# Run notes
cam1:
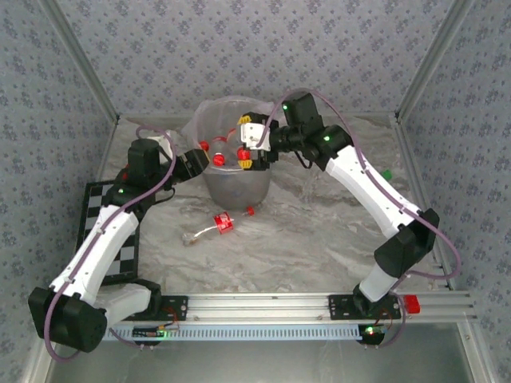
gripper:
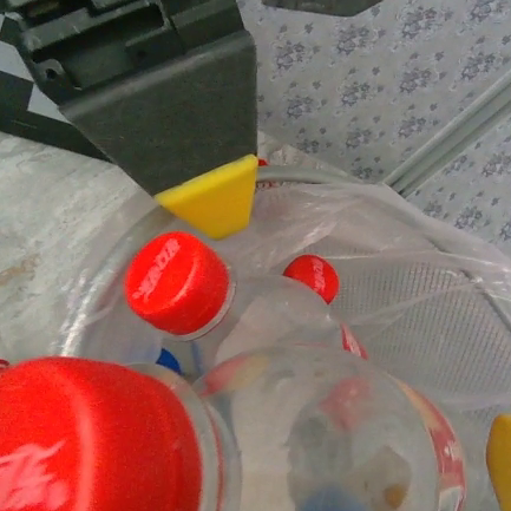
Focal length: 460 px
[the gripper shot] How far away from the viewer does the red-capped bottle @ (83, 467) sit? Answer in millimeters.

47 mm

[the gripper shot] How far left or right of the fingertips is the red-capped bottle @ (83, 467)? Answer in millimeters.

left: 22 mm

